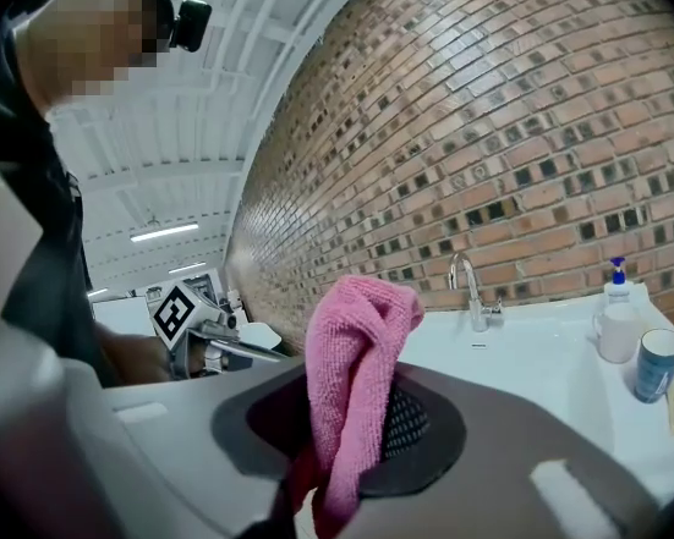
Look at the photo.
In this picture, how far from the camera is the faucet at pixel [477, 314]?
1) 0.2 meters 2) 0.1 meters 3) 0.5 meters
3)
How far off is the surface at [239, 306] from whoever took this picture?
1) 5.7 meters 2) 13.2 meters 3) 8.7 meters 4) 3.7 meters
4)
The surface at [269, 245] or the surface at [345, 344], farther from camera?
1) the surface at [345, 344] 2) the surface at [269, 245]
2)
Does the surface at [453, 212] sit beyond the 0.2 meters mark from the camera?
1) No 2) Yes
2)
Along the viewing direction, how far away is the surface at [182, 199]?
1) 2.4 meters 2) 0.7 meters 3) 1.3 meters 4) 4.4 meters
1)
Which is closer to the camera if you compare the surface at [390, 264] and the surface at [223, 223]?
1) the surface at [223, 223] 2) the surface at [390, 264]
2)
